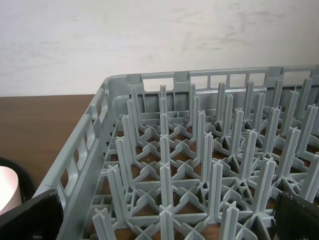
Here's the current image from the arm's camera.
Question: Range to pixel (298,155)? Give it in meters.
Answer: 0.350 m

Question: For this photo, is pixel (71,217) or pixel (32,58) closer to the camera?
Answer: Pixel (71,217)

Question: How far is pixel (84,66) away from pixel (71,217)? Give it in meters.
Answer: 0.458 m

